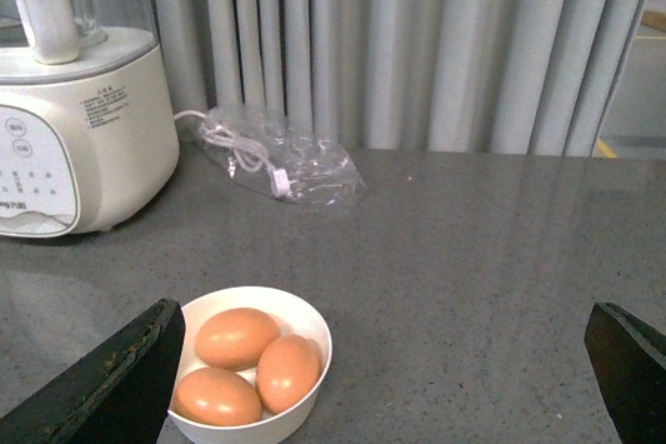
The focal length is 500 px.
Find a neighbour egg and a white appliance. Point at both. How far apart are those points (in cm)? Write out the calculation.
Neighbour egg: at (211, 397), depth ≈ 29.7 cm
White appliance: at (55, 134), depth ≈ 41.8 cm
Difference in the image plane ≈ 23.8 cm
Depth difference = 41.8 - 29.7 = 12.1 cm
Distance = sqrt(difference in the image plane^2 + depth difference^2) = sqrt(23.8^2 + 12.1^2) = 26.7 cm
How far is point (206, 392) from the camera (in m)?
0.299
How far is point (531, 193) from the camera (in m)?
0.607
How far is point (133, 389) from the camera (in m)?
0.082
